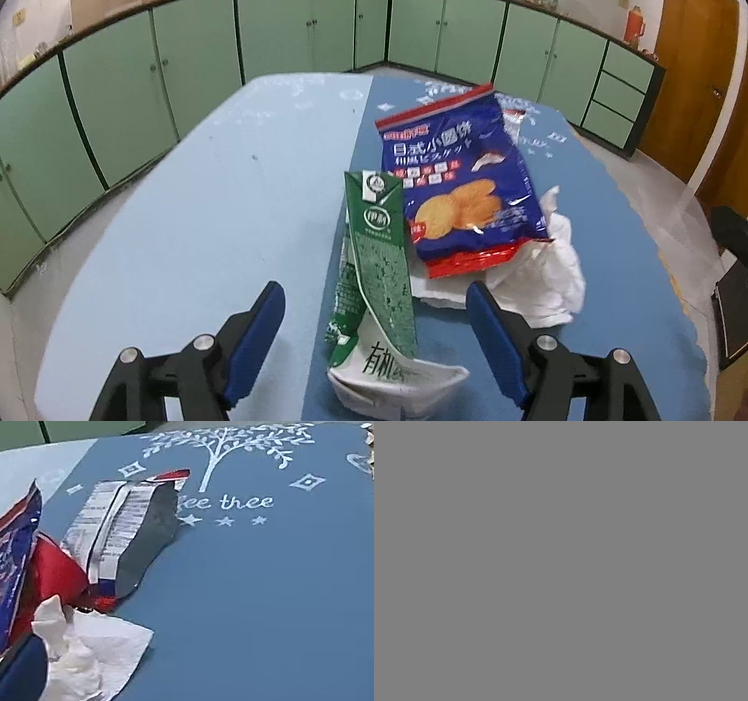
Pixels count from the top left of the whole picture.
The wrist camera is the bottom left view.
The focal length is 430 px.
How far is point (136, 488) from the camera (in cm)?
31.8
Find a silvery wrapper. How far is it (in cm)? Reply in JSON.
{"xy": [122, 534], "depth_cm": 29.7}
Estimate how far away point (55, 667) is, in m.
0.207
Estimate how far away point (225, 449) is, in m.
0.456
